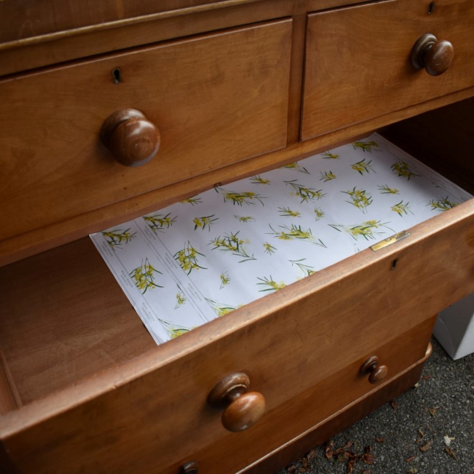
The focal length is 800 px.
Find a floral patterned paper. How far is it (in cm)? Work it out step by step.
Pixel: (267, 230)
Opposite edges: (121, 284), (434, 173)
Size in pixels = √((434 - 121)² + (284 - 173)²) = 332 px
Actual size ≈ 54.7 cm
Depth = focal length × actual size / size in pixels = 800 × 54.7 / 332 = 131.8 cm
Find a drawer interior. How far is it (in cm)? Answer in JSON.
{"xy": [104, 328], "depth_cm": 114.3}
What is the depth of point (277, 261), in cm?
126.0
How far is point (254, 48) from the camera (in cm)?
103.7
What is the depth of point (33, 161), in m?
0.969
